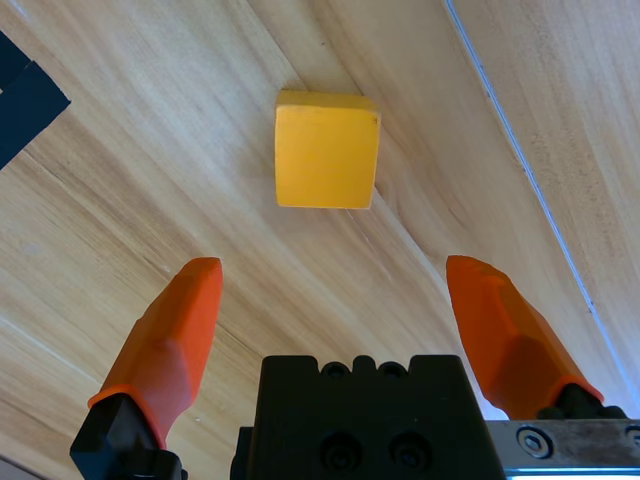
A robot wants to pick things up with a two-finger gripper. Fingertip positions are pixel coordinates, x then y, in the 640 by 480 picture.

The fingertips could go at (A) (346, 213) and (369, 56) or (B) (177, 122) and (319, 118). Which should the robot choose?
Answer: A

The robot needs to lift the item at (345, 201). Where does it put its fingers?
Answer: [[253, 138], [391, 141]]

